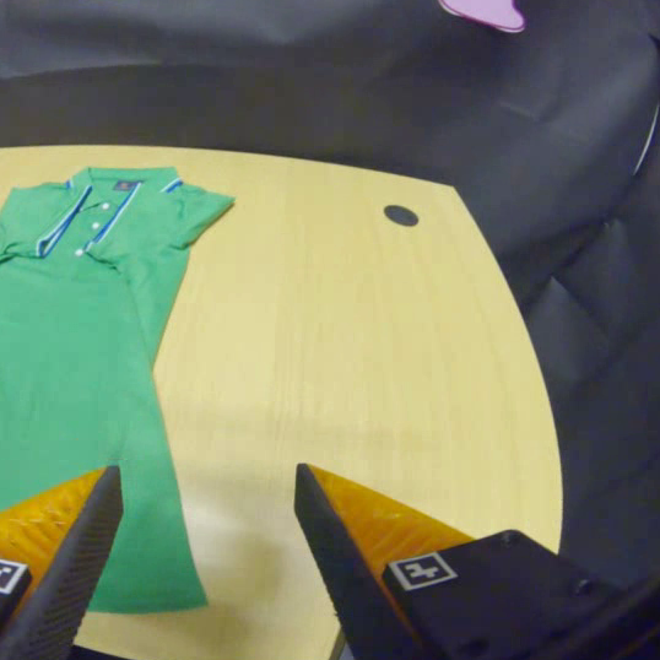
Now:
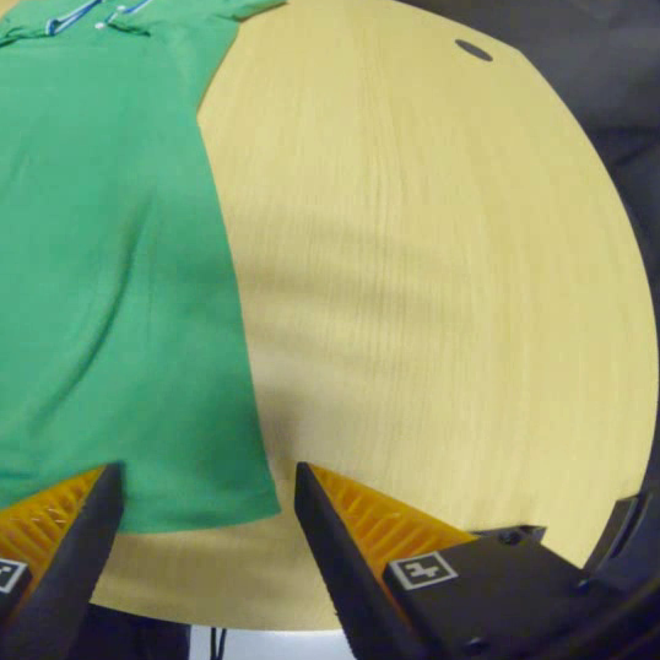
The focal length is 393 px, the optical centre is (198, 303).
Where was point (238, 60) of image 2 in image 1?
[187, 295]
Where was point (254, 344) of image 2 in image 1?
[188, 529]
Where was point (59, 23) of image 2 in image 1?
[46, 243]
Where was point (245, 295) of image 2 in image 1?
[183, 501]
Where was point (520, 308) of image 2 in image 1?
[391, 485]
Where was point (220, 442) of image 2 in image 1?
[170, 581]
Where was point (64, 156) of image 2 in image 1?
[64, 400]
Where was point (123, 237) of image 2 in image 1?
[107, 465]
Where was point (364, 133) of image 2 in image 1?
[276, 365]
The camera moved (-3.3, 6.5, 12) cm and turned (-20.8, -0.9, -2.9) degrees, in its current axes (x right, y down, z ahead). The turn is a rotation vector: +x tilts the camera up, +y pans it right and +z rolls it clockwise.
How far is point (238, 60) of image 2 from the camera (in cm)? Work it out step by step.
Match in image 1: (187, 295)
Lens distortion: too large to triangulate
Depth by eye ≈ 24.6 cm
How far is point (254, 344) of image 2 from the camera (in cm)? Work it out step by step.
Match in image 1: (188, 529)
Lens distortion: too large to triangulate
Depth by eye ≈ 16.2 cm
